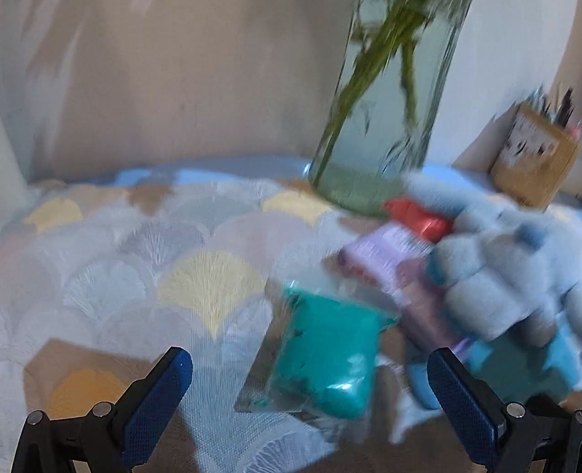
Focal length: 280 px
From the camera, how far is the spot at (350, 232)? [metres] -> 0.181
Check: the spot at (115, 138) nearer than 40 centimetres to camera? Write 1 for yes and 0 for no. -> 1
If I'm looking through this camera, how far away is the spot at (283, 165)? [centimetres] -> 25.1
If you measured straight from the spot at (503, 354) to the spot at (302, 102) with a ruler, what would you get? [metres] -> 0.240
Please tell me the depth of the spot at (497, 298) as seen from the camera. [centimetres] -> 8.7
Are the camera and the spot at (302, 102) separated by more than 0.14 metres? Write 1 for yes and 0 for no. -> 1
